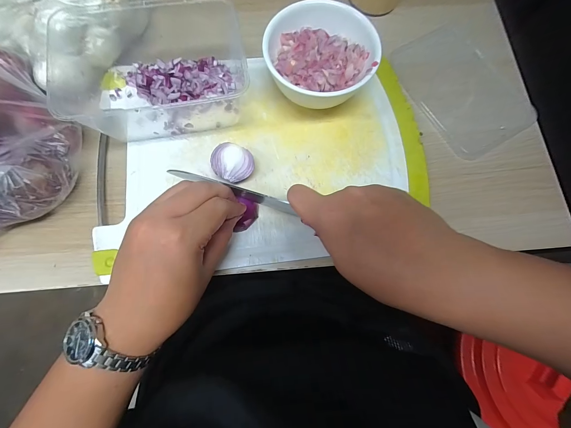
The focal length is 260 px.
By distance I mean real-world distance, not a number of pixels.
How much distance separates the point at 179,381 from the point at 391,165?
0.292 metres

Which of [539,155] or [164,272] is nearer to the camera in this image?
[164,272]

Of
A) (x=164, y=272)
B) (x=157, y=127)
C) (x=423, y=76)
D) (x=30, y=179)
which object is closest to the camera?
(x=164, y=272)

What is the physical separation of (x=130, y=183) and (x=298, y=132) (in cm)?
19.1

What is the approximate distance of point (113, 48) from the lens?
290mm

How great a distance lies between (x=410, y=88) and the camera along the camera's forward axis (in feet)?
1.062

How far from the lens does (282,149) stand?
0.949ft

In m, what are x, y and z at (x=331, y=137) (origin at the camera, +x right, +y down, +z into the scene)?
(0.053, -0.088, 0.296)

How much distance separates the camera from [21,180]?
22.4 cm

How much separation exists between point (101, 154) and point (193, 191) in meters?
0.171

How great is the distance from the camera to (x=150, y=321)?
0.580 ft

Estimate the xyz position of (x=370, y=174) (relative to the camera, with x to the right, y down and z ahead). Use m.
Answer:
(0.095, -0.044, 0.286)

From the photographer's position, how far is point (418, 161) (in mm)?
287

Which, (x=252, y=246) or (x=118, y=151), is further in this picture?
(x=118, y=151)

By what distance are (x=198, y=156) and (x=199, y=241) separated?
0.140 metres

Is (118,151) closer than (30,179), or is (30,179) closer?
(30,179)

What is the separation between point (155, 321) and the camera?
178mm

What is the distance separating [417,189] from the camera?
0.913 ft

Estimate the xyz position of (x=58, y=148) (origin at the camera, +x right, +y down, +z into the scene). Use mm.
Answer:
(-220, -63, 247)

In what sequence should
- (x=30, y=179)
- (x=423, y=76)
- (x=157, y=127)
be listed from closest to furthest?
1. (x=30, y=179)
2. (x=157, y=127)
3. (x=423, y=76)

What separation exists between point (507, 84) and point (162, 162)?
1.432 ft

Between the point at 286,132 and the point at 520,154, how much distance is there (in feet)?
0.939

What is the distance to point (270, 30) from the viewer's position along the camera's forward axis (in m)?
0.258
